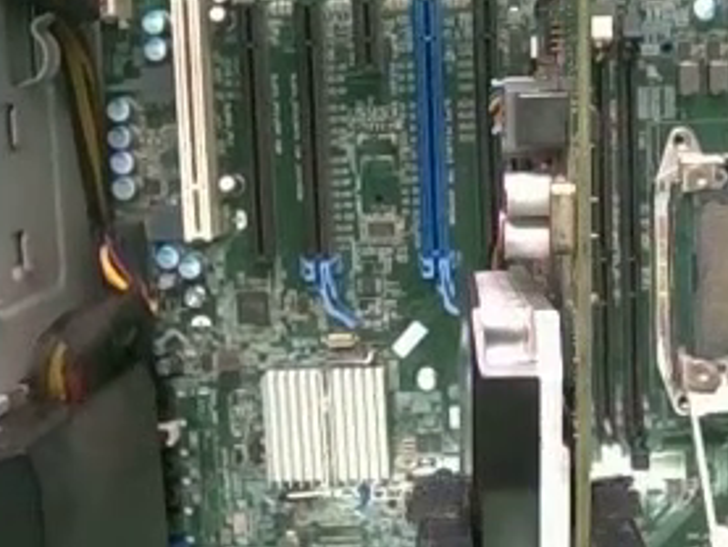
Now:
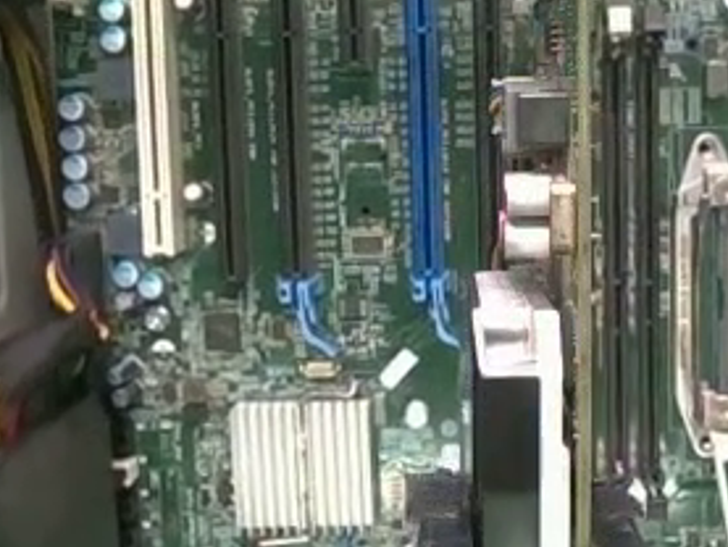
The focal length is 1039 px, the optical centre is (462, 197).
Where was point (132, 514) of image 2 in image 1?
[174, 471]
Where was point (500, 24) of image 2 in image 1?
[497, 33]
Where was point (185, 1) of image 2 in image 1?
[218, 14]
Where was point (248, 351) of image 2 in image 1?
[276, 324]
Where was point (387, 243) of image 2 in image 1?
[398, 227]
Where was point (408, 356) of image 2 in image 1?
[418, 327]
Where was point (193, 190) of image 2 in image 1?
[227, 182]
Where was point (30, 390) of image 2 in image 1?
[90, 357]
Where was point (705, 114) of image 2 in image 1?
[679, 109]
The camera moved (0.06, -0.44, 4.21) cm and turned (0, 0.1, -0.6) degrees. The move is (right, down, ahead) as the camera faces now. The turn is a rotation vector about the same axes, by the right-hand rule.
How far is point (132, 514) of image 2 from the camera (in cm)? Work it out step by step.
Match in image 1: (174, 471)
Lens distortion: small
Without the rotation = (174, 471) rotated by (0, -0.1, 0.6) degrees = (169, 468)
Parallax in y = 468 − 514 = -46 px
Pixels from centre = 468 − 197 = 271 px
Depth = (focal length × move down − pixels from centre × move ahead) / parallax = (1039 × (-0.44) − 271 × 4.21) / (-46) = (-457.16 − 1140.91) / (-46) = -1598.07 / (-46) = 34.7 cm
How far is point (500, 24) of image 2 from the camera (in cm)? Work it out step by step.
Match in image 1: (497, 33)
Lens distortion: small
Without the rotation = (497, 33) rotated by (0, -0.1, 0.6) degrees = (497, 33)
Parallax in y = 33 − 24 = 9 px, too small to triangulate
Estimated depth ≈ 31.3 cm
